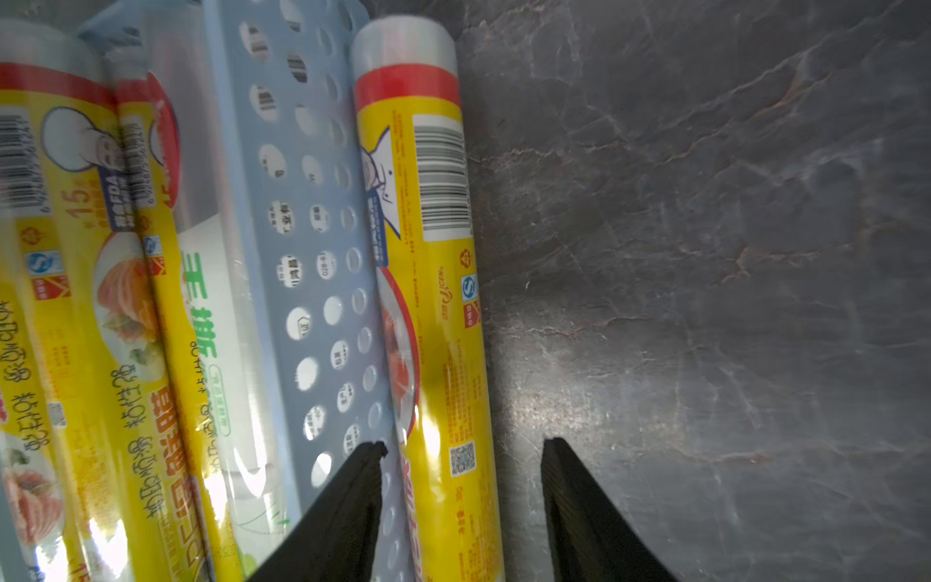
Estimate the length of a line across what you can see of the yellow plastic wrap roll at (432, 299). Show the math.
Physical size ≈ 3.7 cm
Edges: (382, 305), (479, 295)
Size in pixels = √((479 − 382)² + (305 − 295)²) = 98 px
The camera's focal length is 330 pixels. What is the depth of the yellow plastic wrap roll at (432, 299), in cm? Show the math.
Distance = focal length × physical size ÷ size in pixels = 330 × 3.7 ÷ 98 = 12.5 cm
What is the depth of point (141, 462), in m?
0.153
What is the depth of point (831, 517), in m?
0.116
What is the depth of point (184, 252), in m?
0.145
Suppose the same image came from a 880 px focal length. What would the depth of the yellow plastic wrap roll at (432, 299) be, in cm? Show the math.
Distance = focal length × physical size ÷ size in pixels = 880 × 3.7 ÷ 98 = 33.2 cm
